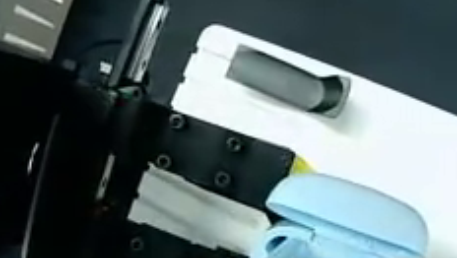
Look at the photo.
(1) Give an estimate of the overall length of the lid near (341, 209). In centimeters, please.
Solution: Looks like 4.5 centimeters.
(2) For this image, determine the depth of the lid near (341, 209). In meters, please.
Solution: Somewhere near 0.109 meters.
